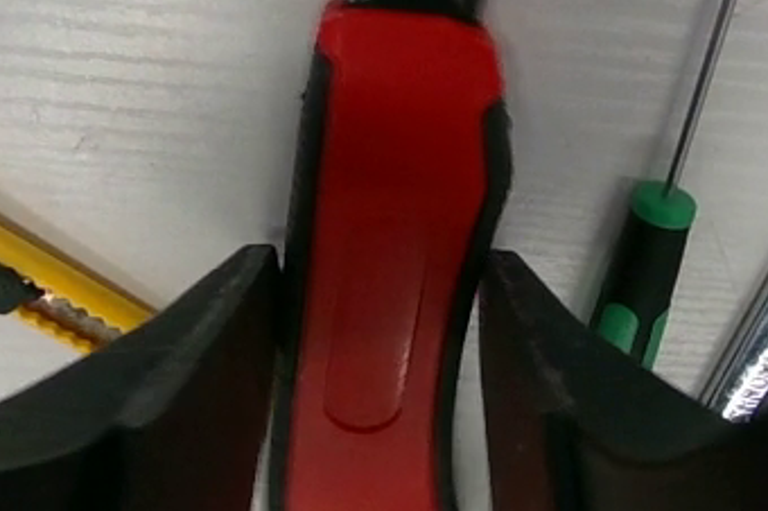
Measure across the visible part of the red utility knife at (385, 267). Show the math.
True size ≈ 3.0 cm
Edges: (284, 255), (477, 278)
Size in the image = √((477 - 284)² + (278 - 255)²) = 194 px
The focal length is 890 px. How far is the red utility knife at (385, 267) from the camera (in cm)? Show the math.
Depth = focal length · true size / size in the image = 890 · 3.0 / 194 = 13.8 cm
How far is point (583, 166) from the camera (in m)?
0.143
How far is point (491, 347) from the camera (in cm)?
11.4
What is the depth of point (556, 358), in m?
0.095
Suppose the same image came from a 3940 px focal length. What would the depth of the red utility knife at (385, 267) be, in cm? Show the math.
Depth = focal length · true size / size in the image = 3940 · 3.0 / 194 = 60.9 cm
